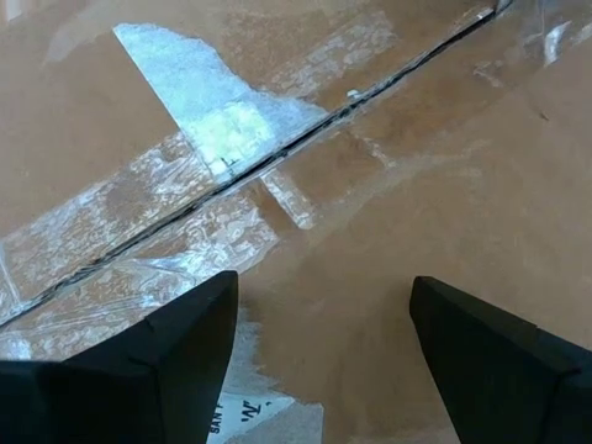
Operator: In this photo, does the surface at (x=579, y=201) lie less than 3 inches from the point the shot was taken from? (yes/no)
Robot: No.
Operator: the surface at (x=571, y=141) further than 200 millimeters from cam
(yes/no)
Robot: No.
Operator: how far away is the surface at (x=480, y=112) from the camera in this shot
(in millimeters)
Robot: Roughly 129 millimeters.
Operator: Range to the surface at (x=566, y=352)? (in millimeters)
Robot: Roughly 65 millimeters.
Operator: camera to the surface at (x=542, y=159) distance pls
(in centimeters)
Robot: Roughly 12.2 centimeters.
